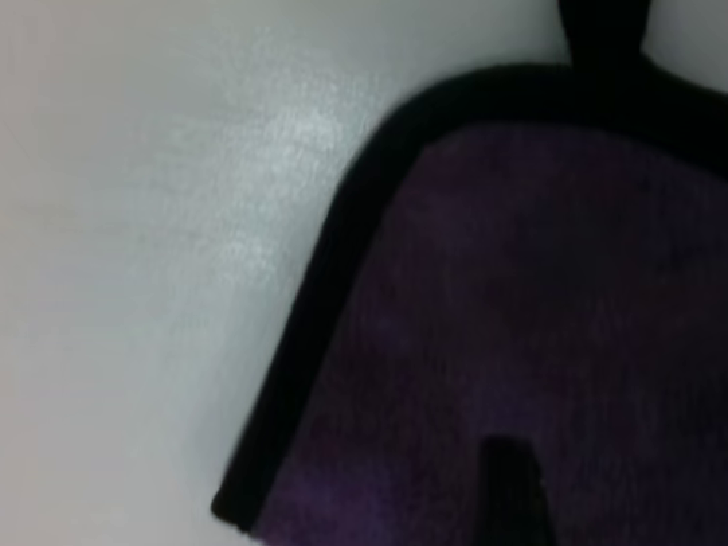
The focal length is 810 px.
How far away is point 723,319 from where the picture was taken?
0.168 metres

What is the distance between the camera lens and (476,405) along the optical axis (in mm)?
172

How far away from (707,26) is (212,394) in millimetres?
128

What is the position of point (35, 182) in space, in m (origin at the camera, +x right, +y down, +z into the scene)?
(-0.066, -0.018, 0.167)

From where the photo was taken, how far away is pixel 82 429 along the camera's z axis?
179mm

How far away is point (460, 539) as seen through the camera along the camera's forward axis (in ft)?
0.574

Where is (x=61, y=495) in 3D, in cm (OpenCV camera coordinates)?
(-6.7, 4.9, 18.2)

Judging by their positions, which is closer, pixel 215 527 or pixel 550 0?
pixel 550 0

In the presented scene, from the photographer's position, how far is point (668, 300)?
168 mm

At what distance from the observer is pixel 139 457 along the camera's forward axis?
18.1 centimetres

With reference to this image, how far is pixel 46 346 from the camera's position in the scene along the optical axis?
0.174m

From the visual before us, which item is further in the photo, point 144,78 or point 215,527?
point 215,527

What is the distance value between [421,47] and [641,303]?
0.069 metres

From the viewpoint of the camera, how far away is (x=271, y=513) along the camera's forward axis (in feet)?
0.585

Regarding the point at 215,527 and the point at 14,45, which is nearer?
the point at 14,45

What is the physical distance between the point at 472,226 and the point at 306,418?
0.054 metres

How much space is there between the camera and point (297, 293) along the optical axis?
0.174m

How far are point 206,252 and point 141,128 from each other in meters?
0.028

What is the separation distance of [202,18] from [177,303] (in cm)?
5.8

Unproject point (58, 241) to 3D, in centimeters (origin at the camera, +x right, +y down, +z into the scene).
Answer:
(-6.3, -0.6, 17.0)
